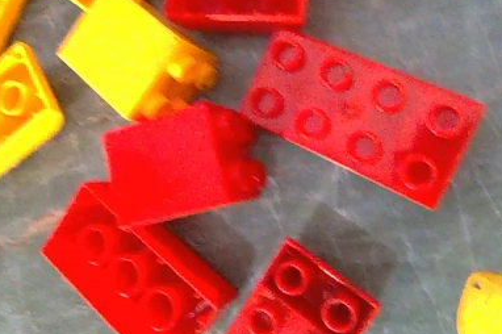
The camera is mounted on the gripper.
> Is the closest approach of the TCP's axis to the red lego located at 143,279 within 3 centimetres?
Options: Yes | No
No
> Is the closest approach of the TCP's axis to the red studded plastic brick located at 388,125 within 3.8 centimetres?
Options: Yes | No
No
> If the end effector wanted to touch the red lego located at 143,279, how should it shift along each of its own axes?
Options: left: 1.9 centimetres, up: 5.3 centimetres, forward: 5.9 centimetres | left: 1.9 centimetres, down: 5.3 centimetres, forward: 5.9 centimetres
left: 1.9 centimetres, down: 5.3 centimetres, forward: 5.9 centimetres
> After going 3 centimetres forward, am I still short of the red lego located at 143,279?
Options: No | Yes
Yes
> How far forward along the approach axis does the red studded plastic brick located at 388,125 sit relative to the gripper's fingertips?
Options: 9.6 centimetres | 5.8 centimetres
5.8 centimetres
